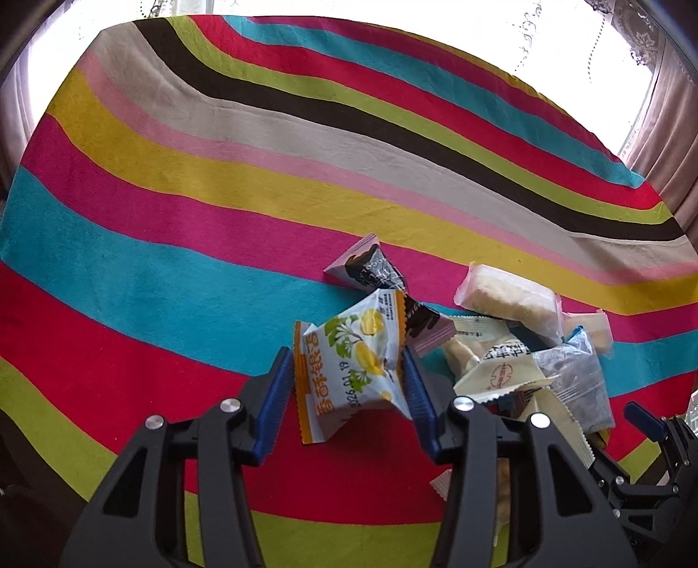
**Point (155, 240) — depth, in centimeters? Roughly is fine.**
15 cm

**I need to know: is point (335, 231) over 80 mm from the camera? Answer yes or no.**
Yes

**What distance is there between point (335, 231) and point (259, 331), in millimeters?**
88 mm

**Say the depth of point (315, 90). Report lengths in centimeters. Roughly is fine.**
25 cm

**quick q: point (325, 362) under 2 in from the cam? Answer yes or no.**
No

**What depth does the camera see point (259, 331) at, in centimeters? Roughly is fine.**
14 cm

